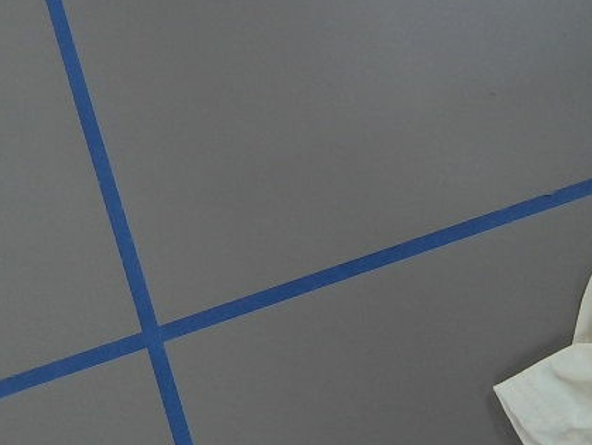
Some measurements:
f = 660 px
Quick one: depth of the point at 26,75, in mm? 428 mm.
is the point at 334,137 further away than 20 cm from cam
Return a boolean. True
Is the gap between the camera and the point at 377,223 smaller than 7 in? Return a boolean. False
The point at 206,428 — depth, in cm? 39.0 cm.
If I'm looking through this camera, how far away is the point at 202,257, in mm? 409 mm.
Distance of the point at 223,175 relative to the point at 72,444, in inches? 7.2 in.
